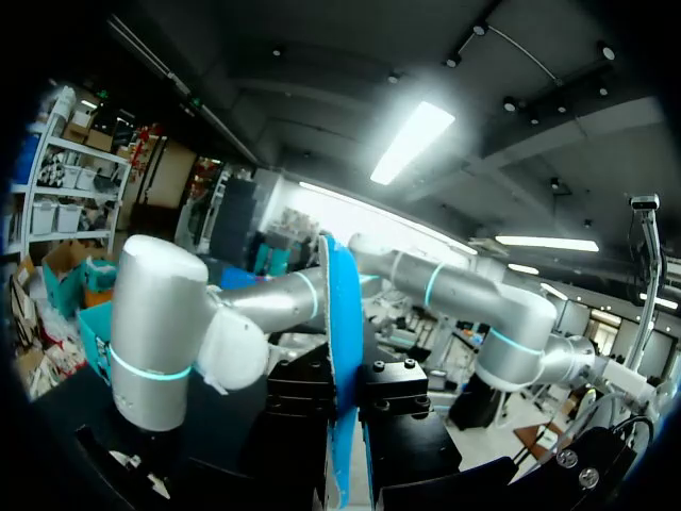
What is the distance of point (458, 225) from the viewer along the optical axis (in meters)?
4.789

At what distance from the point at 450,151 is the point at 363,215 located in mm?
2653

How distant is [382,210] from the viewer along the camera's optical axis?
15.689 feet

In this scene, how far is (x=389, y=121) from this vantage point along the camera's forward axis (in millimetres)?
2429

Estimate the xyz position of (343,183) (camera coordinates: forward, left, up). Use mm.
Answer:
(4690, 72, 1686)

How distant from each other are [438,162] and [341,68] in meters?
1.913

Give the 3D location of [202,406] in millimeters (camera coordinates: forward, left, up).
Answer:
(425, 393, -395)

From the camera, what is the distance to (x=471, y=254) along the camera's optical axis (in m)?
4.941

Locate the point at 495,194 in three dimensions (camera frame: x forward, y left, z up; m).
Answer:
(2.892, -2.359, 1.064)

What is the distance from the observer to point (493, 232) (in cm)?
423.4

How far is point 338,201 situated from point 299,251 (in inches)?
58.95

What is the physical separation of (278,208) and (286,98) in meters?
2.589

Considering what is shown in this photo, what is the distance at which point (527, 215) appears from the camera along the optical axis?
114.41 inches

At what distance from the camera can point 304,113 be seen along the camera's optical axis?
113.32 inches

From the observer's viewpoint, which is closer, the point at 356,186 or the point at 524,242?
the point at 524,242

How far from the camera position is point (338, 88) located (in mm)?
2099

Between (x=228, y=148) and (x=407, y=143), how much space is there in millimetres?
3809

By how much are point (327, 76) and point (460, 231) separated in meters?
4.323

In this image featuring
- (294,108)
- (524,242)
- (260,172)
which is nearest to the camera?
(294,108)

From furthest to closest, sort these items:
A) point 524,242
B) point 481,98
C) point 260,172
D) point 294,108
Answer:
point 260,172, point 524,242, point 294,108, point 481,98

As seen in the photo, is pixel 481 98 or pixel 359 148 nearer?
pixel 481 98

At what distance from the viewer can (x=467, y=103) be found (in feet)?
5.187

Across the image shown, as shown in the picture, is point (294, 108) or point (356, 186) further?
point (356, 186)
